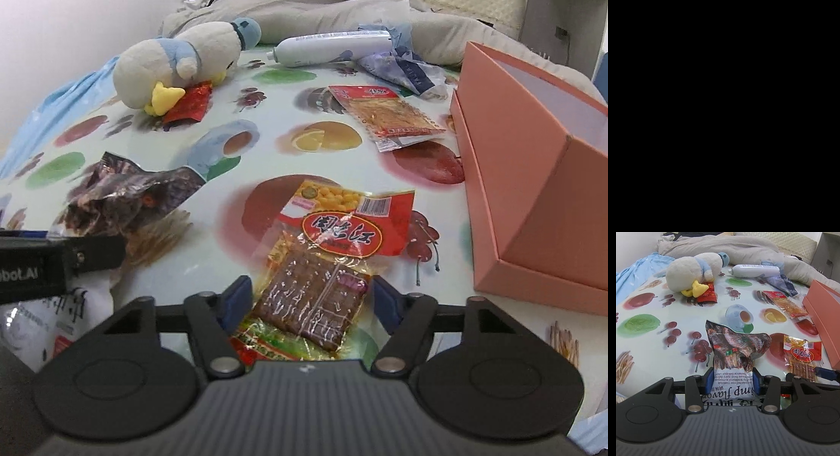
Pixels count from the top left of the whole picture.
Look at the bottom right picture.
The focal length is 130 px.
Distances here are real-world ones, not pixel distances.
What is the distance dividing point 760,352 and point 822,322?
295mm

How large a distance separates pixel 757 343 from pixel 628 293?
44.1 centimetres

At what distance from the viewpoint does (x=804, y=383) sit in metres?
0.084

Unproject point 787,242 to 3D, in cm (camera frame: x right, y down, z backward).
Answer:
(84.1, -146.6, -128.1)

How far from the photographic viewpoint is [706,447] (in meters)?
0.037

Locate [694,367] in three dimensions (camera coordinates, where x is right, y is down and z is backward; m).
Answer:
(-0.051, 0.036, -0.188)

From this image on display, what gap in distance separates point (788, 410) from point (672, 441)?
0.057 metres

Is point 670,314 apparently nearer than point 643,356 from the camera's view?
No

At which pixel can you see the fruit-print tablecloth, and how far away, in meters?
(647,342), 0.202 meters

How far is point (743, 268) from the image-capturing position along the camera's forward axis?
45.7 cm

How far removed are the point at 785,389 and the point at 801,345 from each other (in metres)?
0.204

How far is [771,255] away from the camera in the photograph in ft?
1.912

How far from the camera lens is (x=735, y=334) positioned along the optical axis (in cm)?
17.3

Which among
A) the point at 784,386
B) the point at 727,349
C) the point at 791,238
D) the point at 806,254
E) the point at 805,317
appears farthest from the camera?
the point at 806,254

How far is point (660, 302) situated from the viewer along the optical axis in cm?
29.8

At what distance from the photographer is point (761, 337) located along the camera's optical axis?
17.4 cm

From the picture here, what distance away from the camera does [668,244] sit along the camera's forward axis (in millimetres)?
668

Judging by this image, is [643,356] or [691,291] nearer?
[643,356]
